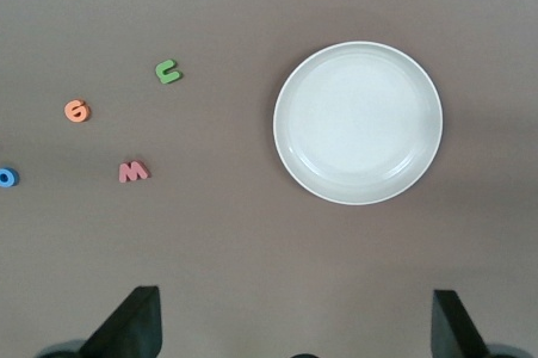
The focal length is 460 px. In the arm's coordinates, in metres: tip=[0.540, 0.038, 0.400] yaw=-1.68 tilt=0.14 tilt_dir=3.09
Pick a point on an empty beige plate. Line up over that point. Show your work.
Empty beige plate: pixel (358, 121)
Spot straight below the gripper: (315, 98)
Offset right in the picture ~ 0.052 m
Offset up in the picture ~ -0.030 m
Picture right, in the arm's axes = (cos(yaw), sin(yaw)) = (cos(-1.68), sin(-1.68)) = (-0.109, -0.994)
Picture up, in the arm's axes = (-sin(yaw), cos(yaw)) = (0.994, -0.109)
Move = offset right * picture right + offset up * picture up = 0.052 * (-0.109, -0.994) + (-0.030) * (0.994, -0.109) = (-0.035, -0.048) m
New position = tip + move = (0.540, 0.038) + (-0.035, -0.048) = (0.505, -0.010) m
Distance to move = sqrt((-0.035)**2 + (-0.048)**2) = 0.059 m
Lined up to begin with (within 0.02 m)? 0.059 >= 0.02, so no
